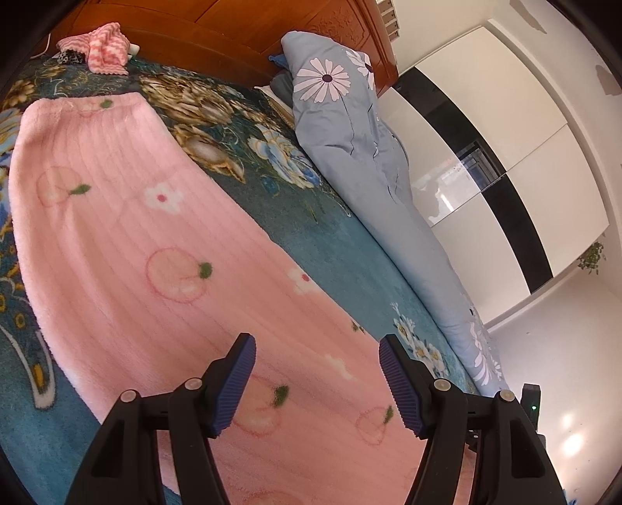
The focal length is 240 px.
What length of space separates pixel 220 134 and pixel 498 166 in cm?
185.6

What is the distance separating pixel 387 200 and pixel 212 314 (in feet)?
2.05

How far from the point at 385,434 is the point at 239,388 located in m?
0.17

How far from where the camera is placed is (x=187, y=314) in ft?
0.40

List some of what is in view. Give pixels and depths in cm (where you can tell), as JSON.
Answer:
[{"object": "teal flowered bed cover", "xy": [319, 232], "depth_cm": 36.4}, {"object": "grey-blue quilt", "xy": [361, 155], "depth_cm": 63.3}, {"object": "pink fleece garment", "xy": [155, 241], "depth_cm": 12.8}, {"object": "pink zigzag cloth", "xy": [106, 48]}]

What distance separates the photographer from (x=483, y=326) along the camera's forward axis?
130.7cm

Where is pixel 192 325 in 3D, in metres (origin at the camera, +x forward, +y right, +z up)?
(0.122, -0.070, -0.030)

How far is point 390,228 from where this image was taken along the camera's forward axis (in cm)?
54.7

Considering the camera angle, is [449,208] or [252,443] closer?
[252,443]

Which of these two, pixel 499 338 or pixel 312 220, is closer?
pixel 312 220

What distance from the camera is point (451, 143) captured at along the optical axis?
1338mm

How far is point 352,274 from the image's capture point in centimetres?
36.6

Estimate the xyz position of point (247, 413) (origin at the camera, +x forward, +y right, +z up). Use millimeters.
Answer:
(116, -38, -80)

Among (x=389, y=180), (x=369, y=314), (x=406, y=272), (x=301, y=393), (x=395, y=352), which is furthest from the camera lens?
(x=389, y=180)

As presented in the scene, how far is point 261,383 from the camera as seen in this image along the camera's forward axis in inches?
5.28

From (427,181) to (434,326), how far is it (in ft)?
4.51

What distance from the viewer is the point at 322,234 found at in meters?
0.37

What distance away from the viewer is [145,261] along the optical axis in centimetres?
11.7
